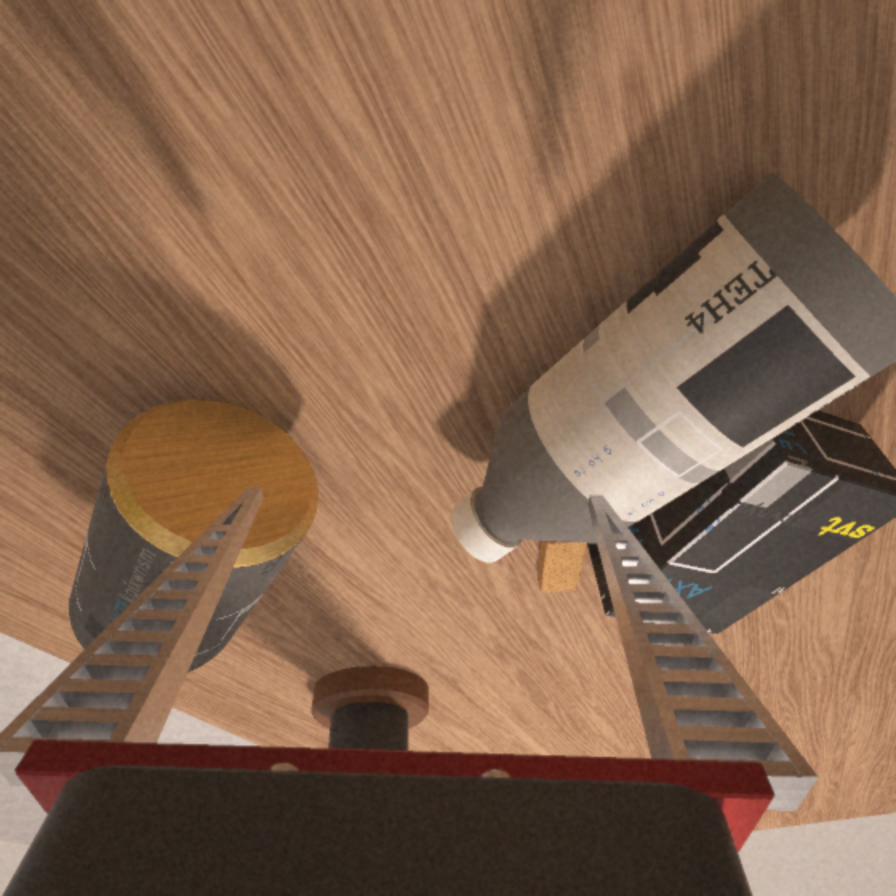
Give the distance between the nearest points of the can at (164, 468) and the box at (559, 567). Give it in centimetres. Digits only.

13

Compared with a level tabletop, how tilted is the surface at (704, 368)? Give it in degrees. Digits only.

42

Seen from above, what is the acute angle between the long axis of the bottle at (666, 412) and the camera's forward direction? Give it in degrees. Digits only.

41

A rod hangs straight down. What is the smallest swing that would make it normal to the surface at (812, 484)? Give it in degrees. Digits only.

0

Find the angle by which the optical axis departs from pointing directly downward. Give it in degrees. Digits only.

46

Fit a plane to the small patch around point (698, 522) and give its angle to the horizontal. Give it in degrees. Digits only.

89

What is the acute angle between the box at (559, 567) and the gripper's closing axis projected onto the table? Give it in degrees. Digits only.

88

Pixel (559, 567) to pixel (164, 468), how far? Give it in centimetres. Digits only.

20

